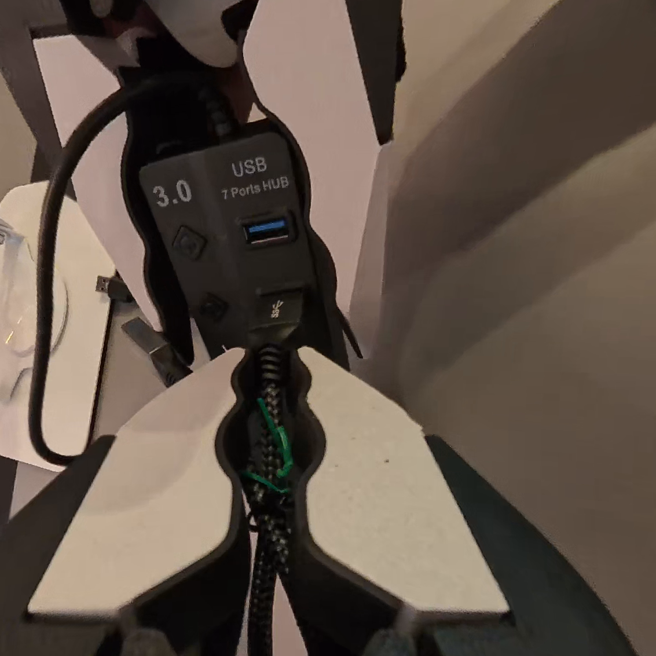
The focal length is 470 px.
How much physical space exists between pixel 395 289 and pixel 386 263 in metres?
0.015

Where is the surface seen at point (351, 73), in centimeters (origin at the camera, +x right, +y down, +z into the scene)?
(0.3, -5.6, 11.6)

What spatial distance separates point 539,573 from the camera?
6.7cm

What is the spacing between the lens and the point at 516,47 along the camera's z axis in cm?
25.6

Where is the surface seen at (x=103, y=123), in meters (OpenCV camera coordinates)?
(-0.058, -0.050, 0.119)

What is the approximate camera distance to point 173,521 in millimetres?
69

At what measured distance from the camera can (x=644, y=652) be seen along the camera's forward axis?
17.6 centimetres

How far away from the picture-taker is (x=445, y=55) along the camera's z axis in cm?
26.9

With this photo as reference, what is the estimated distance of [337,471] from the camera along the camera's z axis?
0.270ft

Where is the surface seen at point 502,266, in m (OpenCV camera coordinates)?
(0.076, -0.025, 0.232)

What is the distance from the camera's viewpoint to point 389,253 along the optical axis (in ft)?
0.833

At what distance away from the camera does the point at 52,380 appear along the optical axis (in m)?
0.324

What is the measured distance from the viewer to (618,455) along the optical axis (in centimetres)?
19.6
